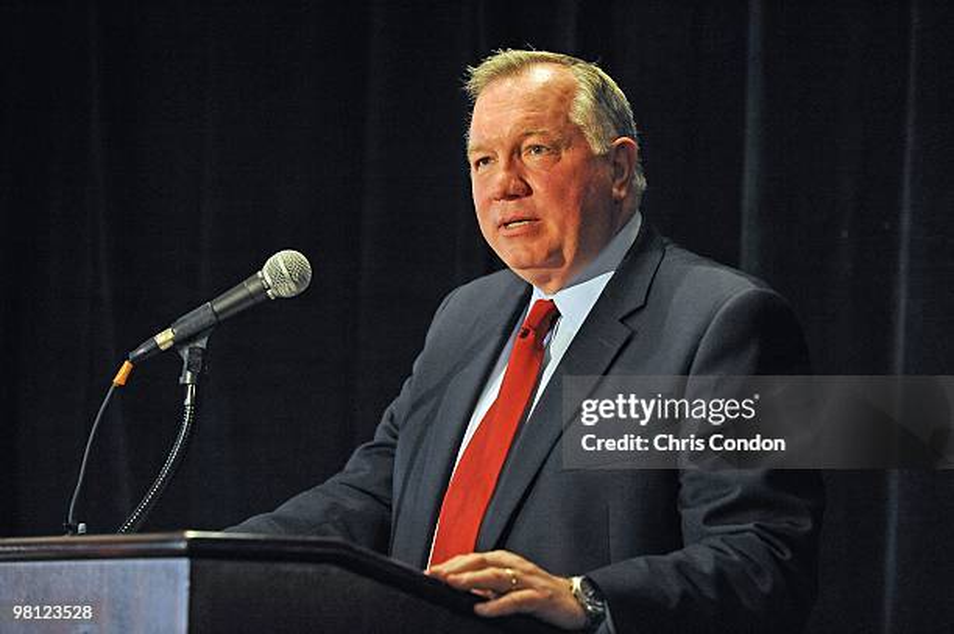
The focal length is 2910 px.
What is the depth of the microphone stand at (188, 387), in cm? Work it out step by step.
Opposite edges: (202, 333), (138, 528)
Real size parallel to the image plane ≈ 31.3 cm
Size in pixels = √((202 − 138)² + (528 − 333)²) = 205 px
Distance = focal length × real size / size in pixels = 2910 × 31.3 / 205 = 444.3 cm
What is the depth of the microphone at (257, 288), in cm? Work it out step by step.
Opposite edges: (126, 358), (311, 265)
Real size parallel to the image plane ≈ 31.7 cm
Size in pixels = √((311 − 126)² + (358 − 265)²) = 207 px
Distance = focal length × real size / size in pixels = 2910 × 31.7 / 207 = 445.6 cm
